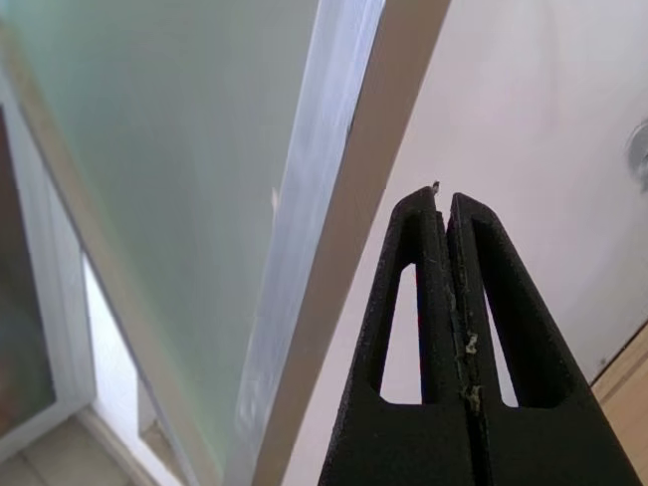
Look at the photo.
I need the depth offset of the surface at <25, 57> relative to the surface at <176, 402>, please. (Unit: cm) Tell me briefly. Answer: 16.2 cm more distance.
Can you tell how far the surface at <92, 385> is from the camera? (Unit: cm) Tell me briefly. Answer: Maybe 128.6 cm.
Between the surface at <119, 175> and the surface at <92, 385>, what's the distance? (Unit: cm) Tell me briefly. Answer: Close to 93.1 cm.
How much distance lies between the surface at <96, 333> and the surface at <176, 402>, point to point? (Unit: cm) Tell me briefly. Answer: I get 77.5 cm.
Next, the distance between the surface at <80, 305> and the surface at <82, 174>. (Unit: cm) Tell me briefly. Answer: Around 61.0 cm.
quick check: the surface at <119, 175> or the surface at <96, 333> closer to cam? Tell me briefly. Answer: The closer one is the surface at <119, 175>.
What's the z-distance of the surface at <80, 305> from the camera? (Unit: cm) Tell me briefly. Answer: I'd say 109.6 cm.
